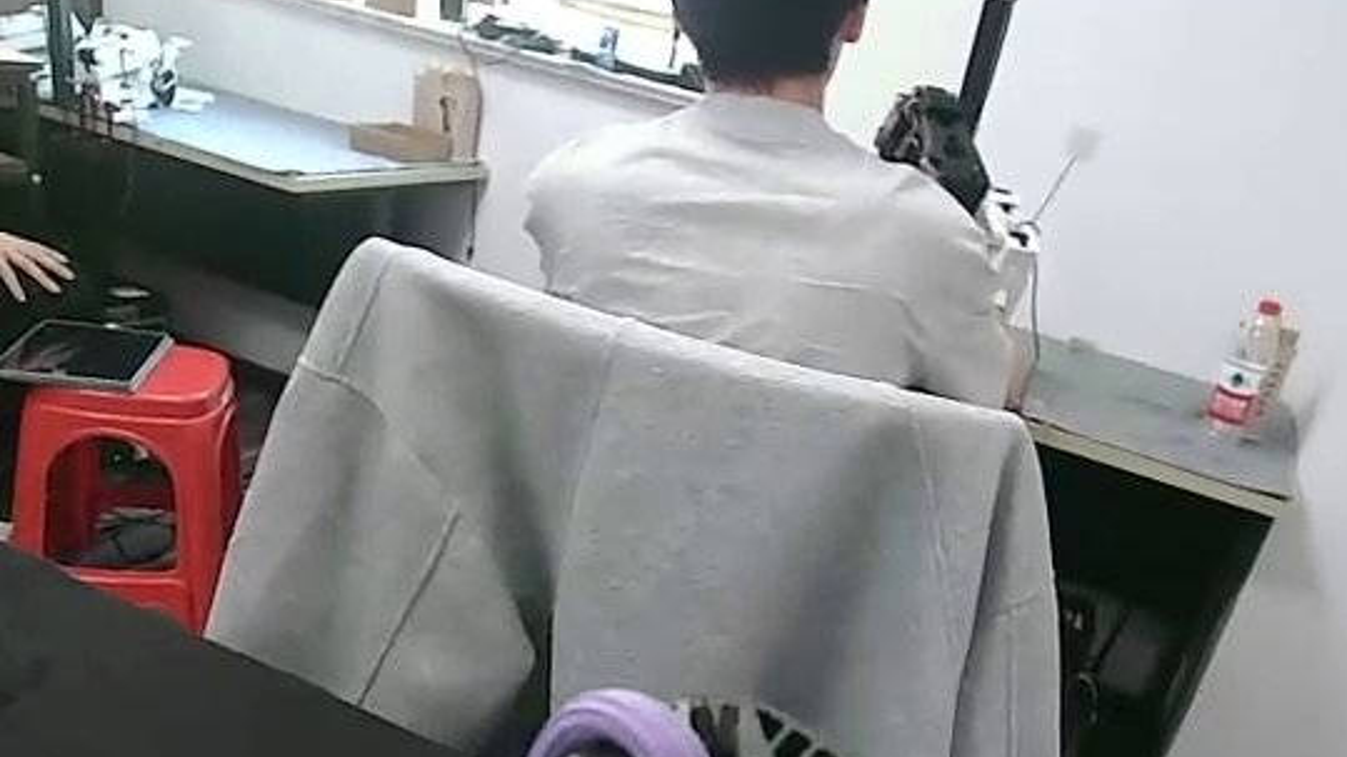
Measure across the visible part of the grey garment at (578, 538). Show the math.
Real span ≈ 56.5 cm
Endpoints: (265, 451), (1055, 671)
Apparent span = √((1055 - 265)² + (671 - 451)²) = 820 px
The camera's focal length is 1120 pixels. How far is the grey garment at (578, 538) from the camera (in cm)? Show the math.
Depth = focal length × real span / apparent span = 1120 × 56.5 / 820 = 77.2 cm
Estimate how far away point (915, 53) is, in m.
1.883
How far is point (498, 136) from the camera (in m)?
2.422
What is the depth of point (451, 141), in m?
2.419
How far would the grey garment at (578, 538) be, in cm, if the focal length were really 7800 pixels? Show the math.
Depth = focal length × real span / apparent span = 7800 × 56.5 / 820 = 537.4 cm
